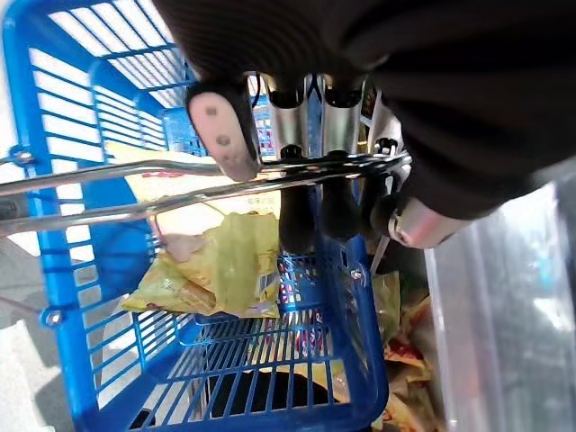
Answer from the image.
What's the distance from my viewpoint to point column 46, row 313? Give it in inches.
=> I'd estimate 9.2 inches.
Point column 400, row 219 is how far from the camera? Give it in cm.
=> I'd estimate 10.0 centimetres.
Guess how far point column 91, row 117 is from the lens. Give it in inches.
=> The depth is 11.9 inches.
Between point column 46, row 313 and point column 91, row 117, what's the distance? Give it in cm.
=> My estimate is 20.3 centimetres.
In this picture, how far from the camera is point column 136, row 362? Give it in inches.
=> 12.5 inches from the camera.
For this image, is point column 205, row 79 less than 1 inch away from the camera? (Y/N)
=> N
